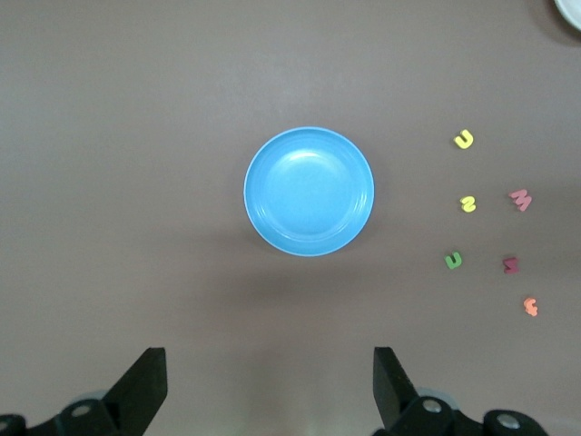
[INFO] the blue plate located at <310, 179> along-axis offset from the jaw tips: 39.6 centimetres.
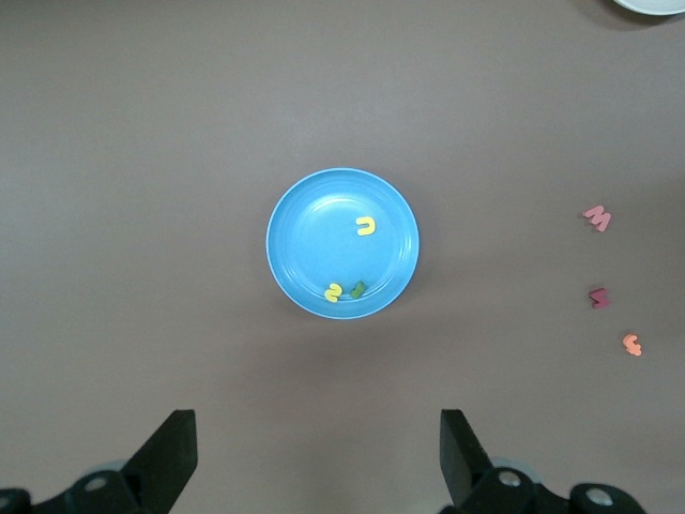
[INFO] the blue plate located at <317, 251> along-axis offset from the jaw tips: 39.9 centimetres.
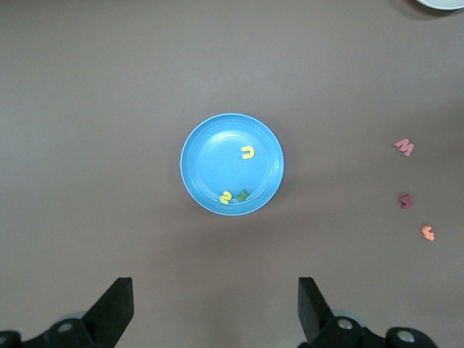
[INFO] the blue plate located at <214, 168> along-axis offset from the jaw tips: 39.9 centimetres.
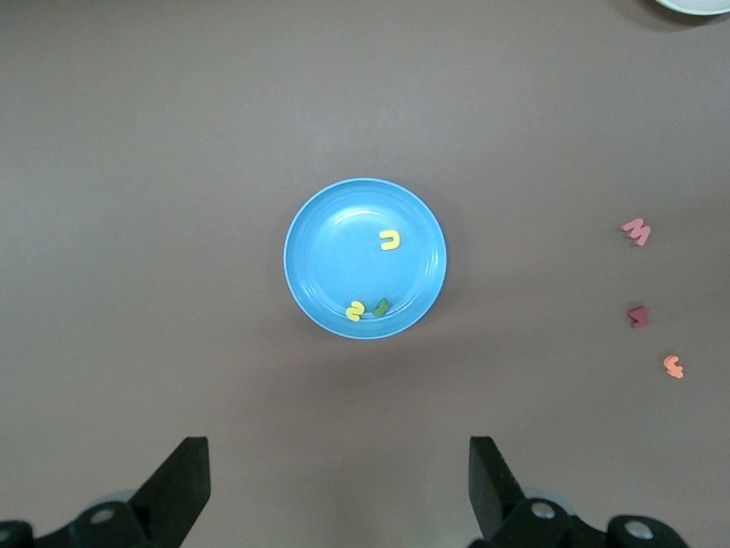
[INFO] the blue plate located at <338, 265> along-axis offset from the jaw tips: 39.9 centimetres.
